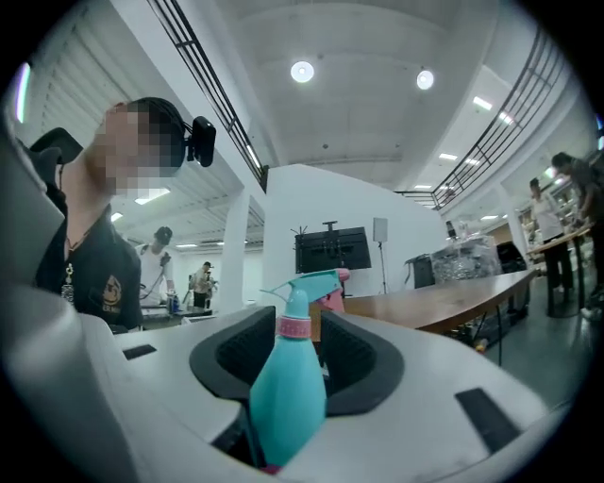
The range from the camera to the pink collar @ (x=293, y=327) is 93 mm.
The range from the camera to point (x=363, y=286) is 2154 mm.
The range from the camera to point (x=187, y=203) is 2810 mm.
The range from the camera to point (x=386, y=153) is 3934 mm.
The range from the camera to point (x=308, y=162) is 4713 mm.
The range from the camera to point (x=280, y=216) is 2744 mm.
